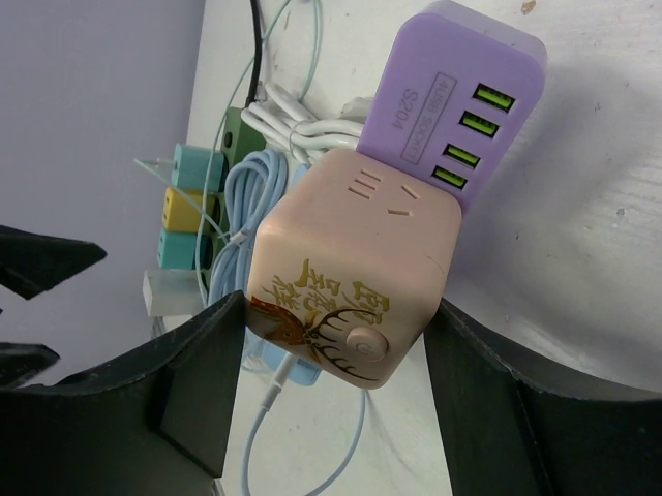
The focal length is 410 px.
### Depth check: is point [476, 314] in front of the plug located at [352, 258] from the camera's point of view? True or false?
False

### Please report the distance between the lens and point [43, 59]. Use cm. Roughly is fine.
56 centimetres

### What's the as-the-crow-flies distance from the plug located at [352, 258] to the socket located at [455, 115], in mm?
62 millimetres

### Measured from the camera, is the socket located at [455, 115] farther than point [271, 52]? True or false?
False

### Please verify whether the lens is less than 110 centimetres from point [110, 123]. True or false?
True

